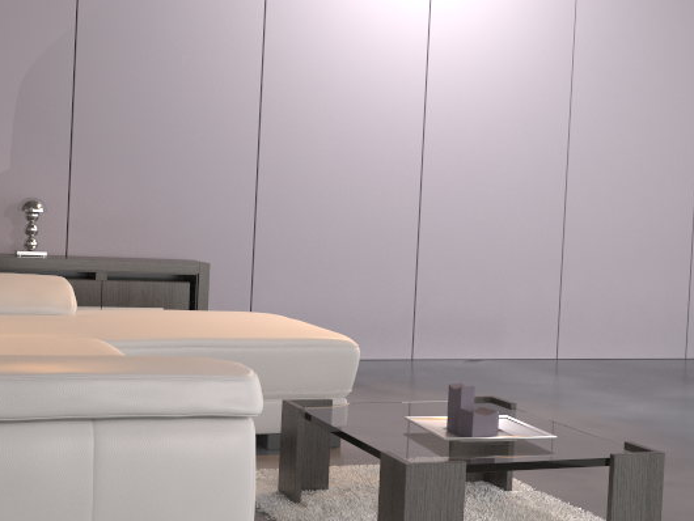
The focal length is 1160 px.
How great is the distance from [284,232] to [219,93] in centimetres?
85

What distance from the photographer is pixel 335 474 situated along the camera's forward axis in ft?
12.0

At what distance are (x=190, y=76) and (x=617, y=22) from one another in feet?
9.11

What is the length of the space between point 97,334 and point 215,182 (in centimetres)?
263

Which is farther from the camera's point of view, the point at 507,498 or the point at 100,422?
the point at 507,498

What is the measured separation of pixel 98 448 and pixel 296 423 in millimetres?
1285

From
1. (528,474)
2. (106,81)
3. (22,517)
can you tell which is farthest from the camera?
(106,81)

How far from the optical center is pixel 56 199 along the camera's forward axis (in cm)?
612

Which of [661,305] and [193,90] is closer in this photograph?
[193,90]

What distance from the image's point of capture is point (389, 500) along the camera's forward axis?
265 centimetres

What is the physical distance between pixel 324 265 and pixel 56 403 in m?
4.68

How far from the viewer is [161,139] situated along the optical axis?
6296 mm

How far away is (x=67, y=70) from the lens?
6108mm

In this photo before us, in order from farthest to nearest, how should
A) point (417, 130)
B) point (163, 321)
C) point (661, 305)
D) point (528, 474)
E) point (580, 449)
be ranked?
1. point (661, 305)
2. point (417, 130)
3. point (163, 321)
4. point (528, 474)
5. point (580, 449)

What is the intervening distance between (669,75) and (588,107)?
0.66 m

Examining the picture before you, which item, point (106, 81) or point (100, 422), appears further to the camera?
point (106, 81)

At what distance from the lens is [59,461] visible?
6.60ft

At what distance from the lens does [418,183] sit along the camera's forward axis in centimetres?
684

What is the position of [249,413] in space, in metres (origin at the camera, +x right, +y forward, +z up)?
(-0.18, 2.12, -0.28)

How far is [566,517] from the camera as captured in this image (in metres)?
3.21

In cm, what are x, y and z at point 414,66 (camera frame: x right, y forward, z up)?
(40, 679, 114)

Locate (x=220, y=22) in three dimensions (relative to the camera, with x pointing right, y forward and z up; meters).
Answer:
(-0.68, 6.38, 1.29)

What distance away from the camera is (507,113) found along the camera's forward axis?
703 cm
